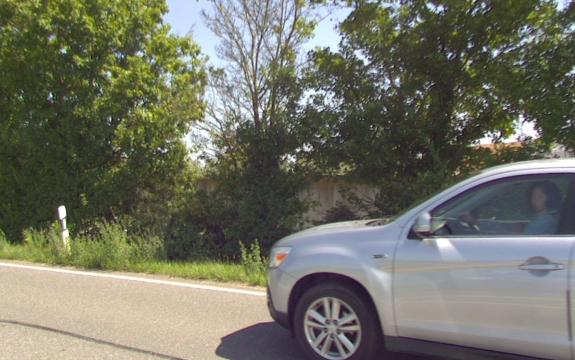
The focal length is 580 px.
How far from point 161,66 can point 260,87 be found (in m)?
3.86

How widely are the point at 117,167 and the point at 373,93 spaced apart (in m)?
6.90

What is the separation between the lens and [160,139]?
496 inches

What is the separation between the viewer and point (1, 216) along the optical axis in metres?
13.9

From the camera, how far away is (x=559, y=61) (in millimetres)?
8243

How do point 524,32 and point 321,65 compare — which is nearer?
point 524,32

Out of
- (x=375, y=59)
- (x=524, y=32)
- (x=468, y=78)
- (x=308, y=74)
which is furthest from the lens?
(x=308, y=74)

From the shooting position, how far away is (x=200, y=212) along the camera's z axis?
36.0ft

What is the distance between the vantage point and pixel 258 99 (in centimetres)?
1172

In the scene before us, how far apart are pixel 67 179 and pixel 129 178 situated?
1.71 m

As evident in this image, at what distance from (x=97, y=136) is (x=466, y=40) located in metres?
7.81

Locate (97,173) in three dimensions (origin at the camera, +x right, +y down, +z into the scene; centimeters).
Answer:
(-443, -14, 1310)

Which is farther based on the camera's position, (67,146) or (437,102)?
(67,146)

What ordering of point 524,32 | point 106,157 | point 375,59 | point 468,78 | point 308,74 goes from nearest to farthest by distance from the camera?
point 524,32 < point 468,78 < point 375,59 < point 308,74 < point 106,157

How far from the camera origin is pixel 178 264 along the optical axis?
374 inches

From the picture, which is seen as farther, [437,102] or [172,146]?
[172,146]

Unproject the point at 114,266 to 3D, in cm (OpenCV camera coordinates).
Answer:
(-280, 136, 907)

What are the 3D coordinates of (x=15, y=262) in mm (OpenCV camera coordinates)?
(-5076, 1497, 10330)

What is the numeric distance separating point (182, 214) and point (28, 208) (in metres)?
4.83

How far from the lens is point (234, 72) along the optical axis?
11303 mm

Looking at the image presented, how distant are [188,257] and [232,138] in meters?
2.32

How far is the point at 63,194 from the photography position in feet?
42.6

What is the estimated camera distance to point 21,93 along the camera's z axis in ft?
47.9
